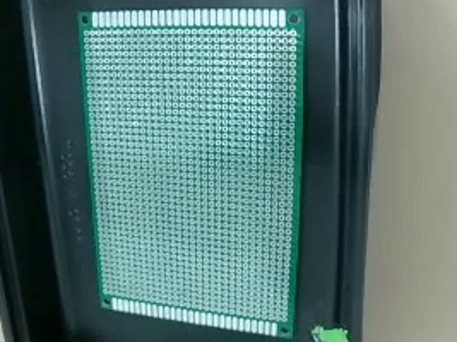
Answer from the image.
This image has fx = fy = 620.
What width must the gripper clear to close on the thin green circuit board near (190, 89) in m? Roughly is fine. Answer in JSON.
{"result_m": 0.08}
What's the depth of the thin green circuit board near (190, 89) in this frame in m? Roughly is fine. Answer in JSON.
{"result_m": 0.21}
